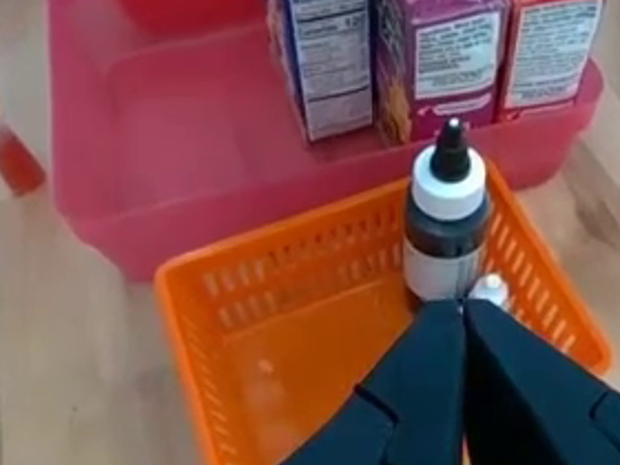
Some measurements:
the point at (381, 275) camera depth (cm) = 35.1
the point at (406, 122) camera depth (cm) = 32.7
the point at (85, 209) camera depth (cm) = 34.5
the point at (548, 397) camera depth (cm) = 7.1
